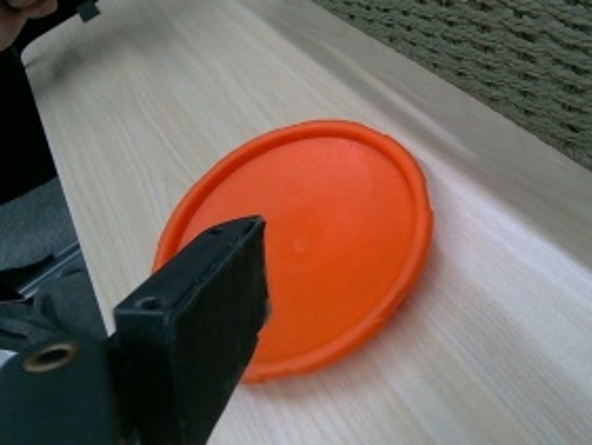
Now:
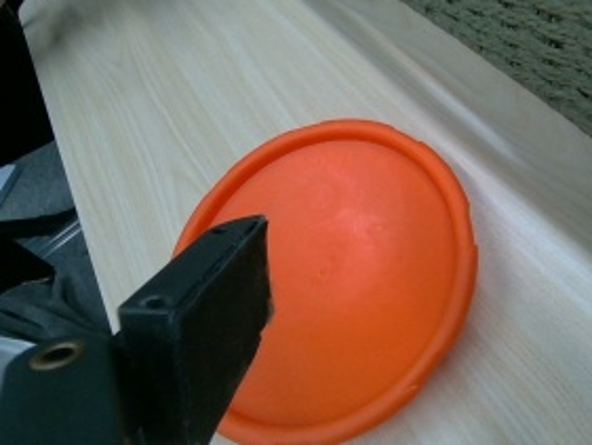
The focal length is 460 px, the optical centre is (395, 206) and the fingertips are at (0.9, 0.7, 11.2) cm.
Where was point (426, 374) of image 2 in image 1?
[390, 310]
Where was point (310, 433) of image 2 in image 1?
[287, 363]
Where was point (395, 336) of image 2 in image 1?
[361, 287]
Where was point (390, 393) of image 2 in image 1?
[358, 326]
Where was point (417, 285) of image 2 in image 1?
[380, 247]
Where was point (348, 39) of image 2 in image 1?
[324, 65]
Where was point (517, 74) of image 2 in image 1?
[464, 85]
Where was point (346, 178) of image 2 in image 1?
[320, 168]
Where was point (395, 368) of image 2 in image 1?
[361, 311]
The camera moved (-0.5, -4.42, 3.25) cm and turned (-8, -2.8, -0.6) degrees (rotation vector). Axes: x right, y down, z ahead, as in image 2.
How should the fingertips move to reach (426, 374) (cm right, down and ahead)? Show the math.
Same point in image 1: (390, 310)
Lens distortion: small
With the camera's turn undone = (390, 310) rotated by (8, 2.8, 0.6) degrees = (412, 244)
Parallax in y = 244 - 374 = -130 px
Pixels from centre = 244 - 206 = 38 px
Depth = (focal length · move down - pixels from centre · move ahead) / parallax = (460 · (-4.42) - 38 · 3.25) / (-130) = (-2033.2 - 123.5) / (-130) = -2156.7 / (-130) = 16.6 cm
Right of the camera = (x - centre x) · depth / focal length = (426 - 395) · 16.6 / 460 = 1.1 cm
Down from the camera = (y - centre y) · depth / focal length = (374 - 206) · 16.6 / 460 = 6.1 cm
From the fingertips = (right, down, depth) - fingertips = (1.1, 6.1, 16.6) - (0.9, 0.7, 11.2) = (0.2, 5.4, 5.4) cm
Between the fingers? no
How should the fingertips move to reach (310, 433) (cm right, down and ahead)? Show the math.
Same point in image 1: (287, 363)
Lens distortion: small
With the camera's turn undone = (287, 363) rotated by (8, 2.8, 0.6) degrees = (313, 292)
Parallax in y = 292 - 433 = -141 px
Pixels from centre = 292 - 206 = 86 px
Depth = (focal length · move down - pixels from centre · move ahead) / parallax = (460 · (-4.42) - 86 · 3.25) / (-141) = (-2033.2 - 279.5) / (-141) = -2312.7 / (-141) = 16.4 cm
Right of the camera = (x - centre x) · depth / focal length = (310 - 395) · 16.4 / 460 = -3.0 cm
Down from the camera = (y - centre y) · depth / focal length = (433 - 206) · 16.4 / 460 = 8.1 cm
From the fingertips = (right, down, depth) - fingertips = (-3.0, 8.1, 16.4) - (0.9, 0.7, 11.2) = (-3.9, 7.4, 5.2) cm
Between the fingers? no
